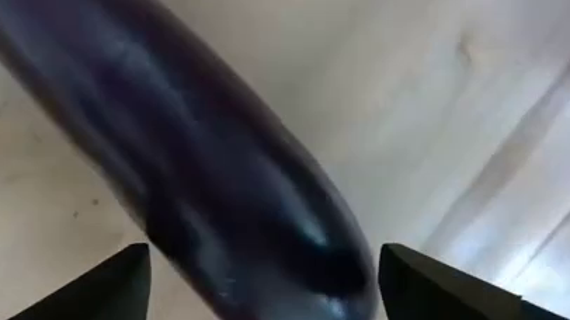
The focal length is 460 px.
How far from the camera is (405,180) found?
0.488ft

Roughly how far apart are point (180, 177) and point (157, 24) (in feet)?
0.10

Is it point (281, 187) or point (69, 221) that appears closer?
point (281, 187)

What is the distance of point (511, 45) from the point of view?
146 mm

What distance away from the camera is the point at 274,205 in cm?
9.0

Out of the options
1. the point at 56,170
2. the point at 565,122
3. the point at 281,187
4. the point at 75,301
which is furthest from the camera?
the point at 565,122

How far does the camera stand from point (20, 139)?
109 millimetres

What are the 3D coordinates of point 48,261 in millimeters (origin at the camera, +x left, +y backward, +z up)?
(67, -120, -29)

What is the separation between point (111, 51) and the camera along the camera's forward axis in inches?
3.11

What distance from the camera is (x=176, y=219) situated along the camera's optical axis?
3.43 inches

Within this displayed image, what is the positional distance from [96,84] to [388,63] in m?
0.09

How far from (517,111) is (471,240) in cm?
4.6

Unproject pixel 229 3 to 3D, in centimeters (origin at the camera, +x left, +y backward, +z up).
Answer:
(1.4, -11.7, 3.9)

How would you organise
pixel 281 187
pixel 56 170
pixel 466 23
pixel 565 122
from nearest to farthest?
pixel 281 187 → pixel 56 170 → pixel 466 23 → pixel 565 122

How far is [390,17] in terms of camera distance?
13.1 cm

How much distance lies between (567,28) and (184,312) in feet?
0.48

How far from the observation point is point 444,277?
91 millimetres

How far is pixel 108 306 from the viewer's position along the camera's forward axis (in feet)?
0.23

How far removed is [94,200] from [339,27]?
8.1 centimetres

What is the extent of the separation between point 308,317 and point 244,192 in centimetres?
3.1

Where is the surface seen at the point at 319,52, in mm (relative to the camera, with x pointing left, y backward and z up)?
(-9, -128, 29)

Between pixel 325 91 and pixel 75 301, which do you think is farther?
pixel 325 91

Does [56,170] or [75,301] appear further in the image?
[56,170]
